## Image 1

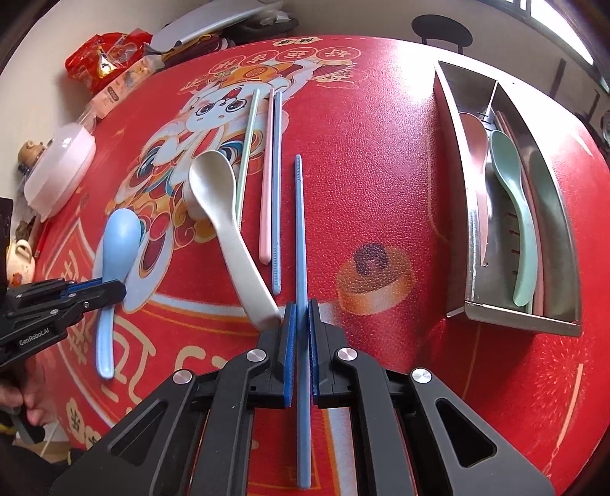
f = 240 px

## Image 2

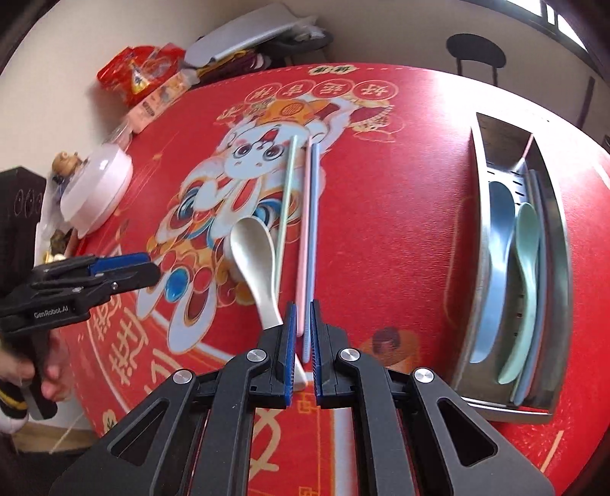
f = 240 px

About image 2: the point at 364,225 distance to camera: 8 inches
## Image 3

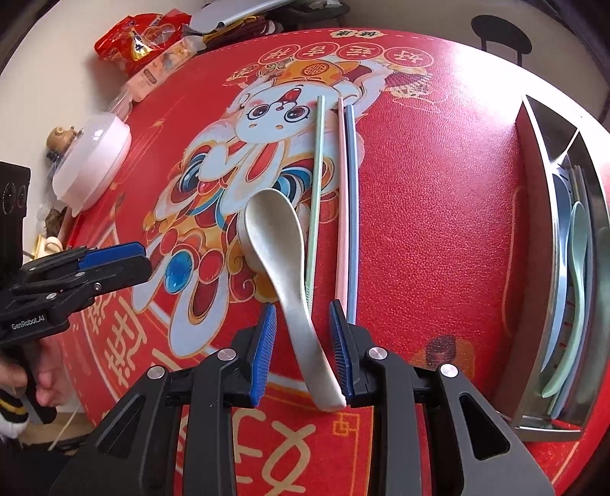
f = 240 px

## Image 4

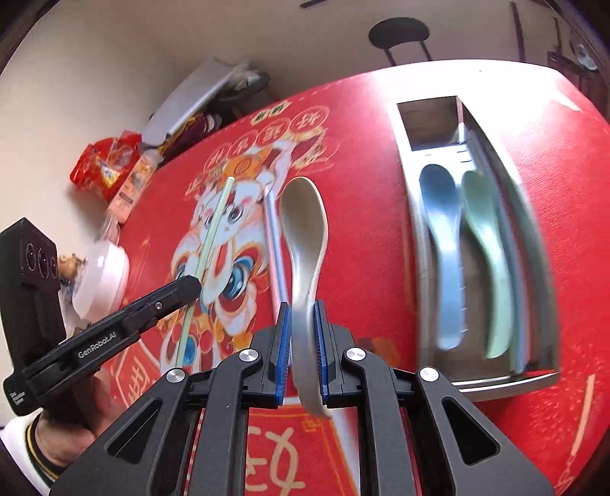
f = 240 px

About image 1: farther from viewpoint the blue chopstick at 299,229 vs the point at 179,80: the point at 179,80
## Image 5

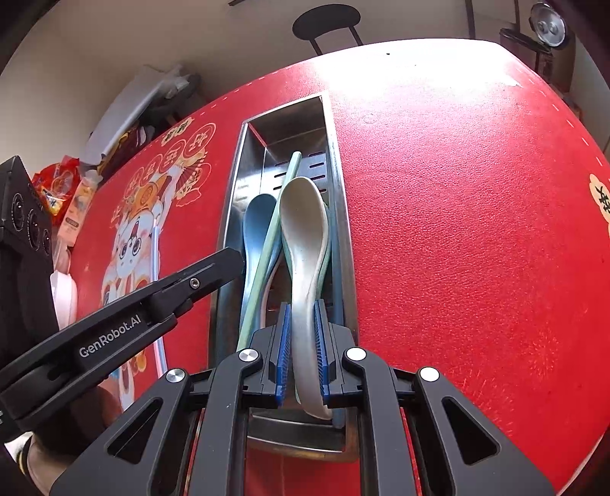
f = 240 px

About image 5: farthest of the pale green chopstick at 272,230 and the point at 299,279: the pale green chopstick at 272,230
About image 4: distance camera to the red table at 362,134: 11 inches
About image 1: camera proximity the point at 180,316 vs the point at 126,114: the point at 180,316
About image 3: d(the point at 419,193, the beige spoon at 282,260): 4 inches
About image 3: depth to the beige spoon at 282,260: 6 inches
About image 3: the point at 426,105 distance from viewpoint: 7 inches
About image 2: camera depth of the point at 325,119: 11 inches
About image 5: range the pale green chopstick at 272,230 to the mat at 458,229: 5 inches
